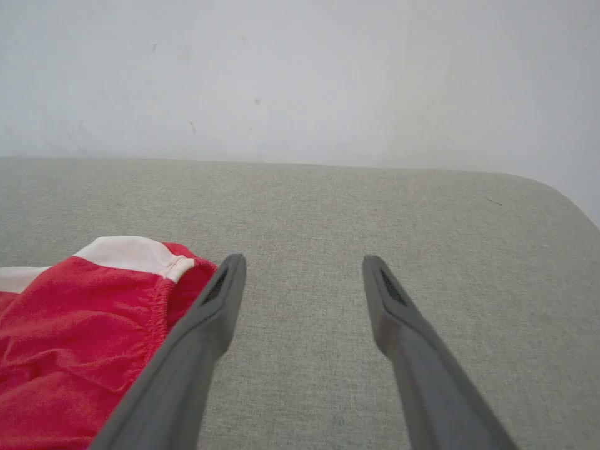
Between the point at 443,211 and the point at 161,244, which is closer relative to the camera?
the point at 161,244

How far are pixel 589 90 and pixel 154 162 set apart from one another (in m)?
0.641

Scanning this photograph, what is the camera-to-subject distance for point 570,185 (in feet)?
1.707

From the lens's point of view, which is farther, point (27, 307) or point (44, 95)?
point (44, 95)

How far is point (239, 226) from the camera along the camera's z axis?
305mm

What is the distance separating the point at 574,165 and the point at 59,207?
2.464 ft

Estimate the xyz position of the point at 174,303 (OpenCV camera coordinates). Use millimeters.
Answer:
(-85, 53, 208)

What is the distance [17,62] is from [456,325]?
0.754 meters

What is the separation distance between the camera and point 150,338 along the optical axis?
0.188 metres

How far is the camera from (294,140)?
0.540 metres

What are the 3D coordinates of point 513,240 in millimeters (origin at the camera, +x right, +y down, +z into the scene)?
(212, 15, 299)

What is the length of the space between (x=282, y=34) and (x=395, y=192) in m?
0.279

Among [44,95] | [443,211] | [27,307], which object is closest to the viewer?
[27,307]

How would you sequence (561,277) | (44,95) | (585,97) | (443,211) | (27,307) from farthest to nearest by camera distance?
(44,95)
(585,97)
(443,211)
(561,277)
(27,307)

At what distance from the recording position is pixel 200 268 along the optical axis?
8.67 inches

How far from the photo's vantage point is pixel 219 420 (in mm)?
180

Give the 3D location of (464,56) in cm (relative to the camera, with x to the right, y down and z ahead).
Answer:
(22.9, -23.5, 41.5)

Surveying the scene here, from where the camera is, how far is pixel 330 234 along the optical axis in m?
0.296

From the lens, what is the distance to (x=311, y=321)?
8.84 inches

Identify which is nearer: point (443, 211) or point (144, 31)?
point (443, 211)

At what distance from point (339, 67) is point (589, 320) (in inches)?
16.33

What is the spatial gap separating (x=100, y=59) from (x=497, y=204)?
621 millimetres

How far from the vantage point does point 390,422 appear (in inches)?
6.96
